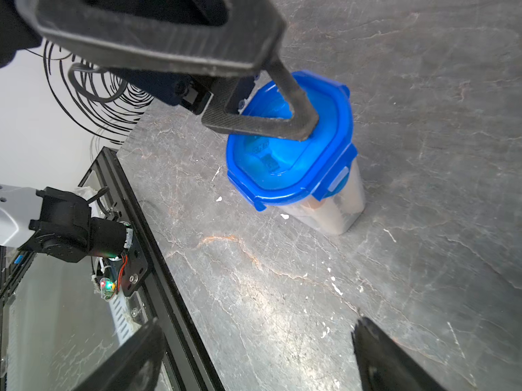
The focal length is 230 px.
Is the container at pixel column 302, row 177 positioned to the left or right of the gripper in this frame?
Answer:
Right
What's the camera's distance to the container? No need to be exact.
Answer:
128 mm
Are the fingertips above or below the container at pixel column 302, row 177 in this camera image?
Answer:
Below
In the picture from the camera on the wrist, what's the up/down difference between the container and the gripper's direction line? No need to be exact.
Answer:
Up by 42 mm
